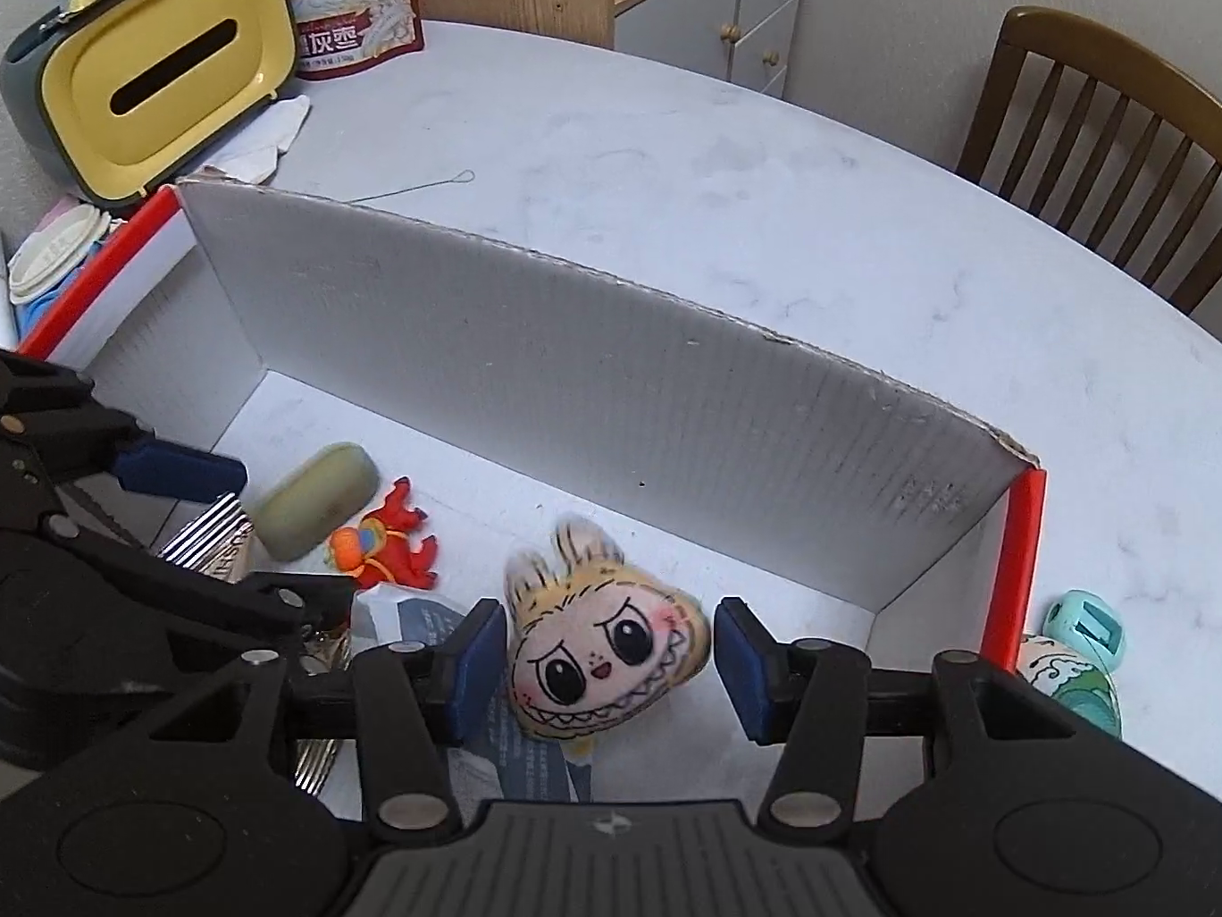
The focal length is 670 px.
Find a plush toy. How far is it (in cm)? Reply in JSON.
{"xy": [605, 646], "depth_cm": 13.4}
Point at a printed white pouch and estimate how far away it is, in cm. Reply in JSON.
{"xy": [520, 753], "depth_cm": 14.4}
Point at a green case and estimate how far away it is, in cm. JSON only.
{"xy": [316, 499], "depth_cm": 21.9}
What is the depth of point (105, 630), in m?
0.087
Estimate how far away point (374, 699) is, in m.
0.078
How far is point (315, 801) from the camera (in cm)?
5.4
